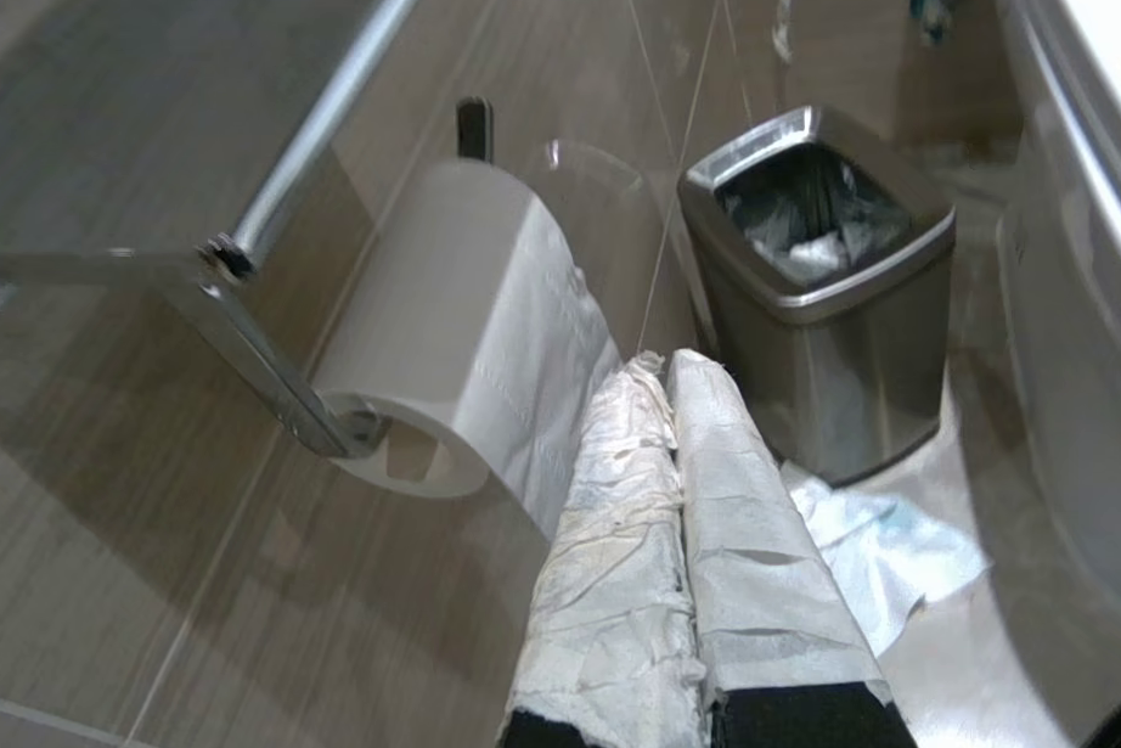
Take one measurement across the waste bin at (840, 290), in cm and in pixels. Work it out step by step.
True span: about 36.7 cm
Endpoints: (767, 122), (911, 452)
Apparent span = sqrt((911 - 767)^2 + (452 - 122)^2) = 360 px
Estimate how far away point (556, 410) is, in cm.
29.2
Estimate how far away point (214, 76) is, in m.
0.17
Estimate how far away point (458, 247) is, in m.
0.26
